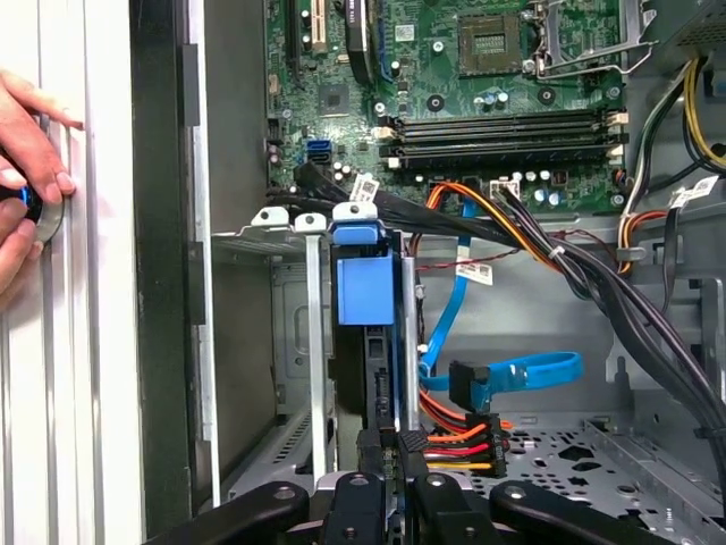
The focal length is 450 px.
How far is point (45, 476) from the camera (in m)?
0.363
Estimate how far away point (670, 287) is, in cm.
23.3
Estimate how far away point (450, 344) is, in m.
0.330
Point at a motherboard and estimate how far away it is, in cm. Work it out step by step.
Position in the image: (410, 95)
Endpoints: (268, 106), (623, 106)
Size in the image = 623 − 268 = 355 px
Physical size ≈ 24.4 cm
Distance from the camera = focal length × physical size ÷ size in the image = 450 × 24.4 ÷ 355 = 30.9 cm
